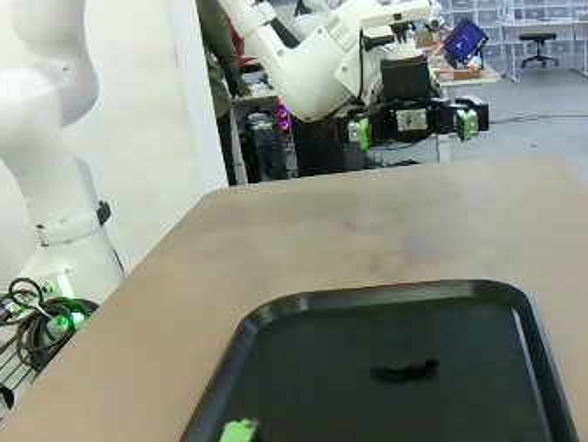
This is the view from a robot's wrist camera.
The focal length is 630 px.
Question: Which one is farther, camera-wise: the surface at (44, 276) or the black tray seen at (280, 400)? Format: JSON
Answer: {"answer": "surface at (44, 276)"}

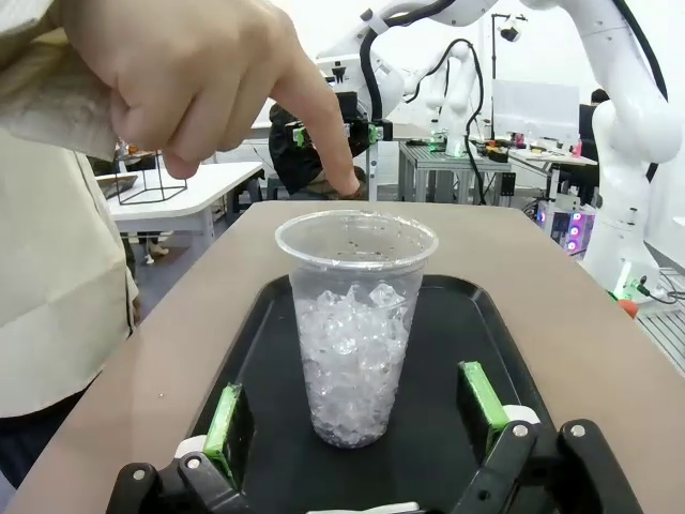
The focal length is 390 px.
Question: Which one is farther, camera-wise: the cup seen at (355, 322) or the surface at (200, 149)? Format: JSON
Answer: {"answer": "cup seen at (355, 322)"}

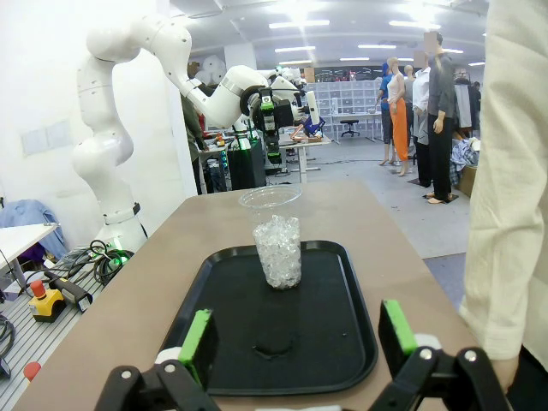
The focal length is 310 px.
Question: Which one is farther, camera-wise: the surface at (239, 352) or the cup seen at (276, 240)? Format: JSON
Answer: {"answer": "cup seen at (276, 240)"}

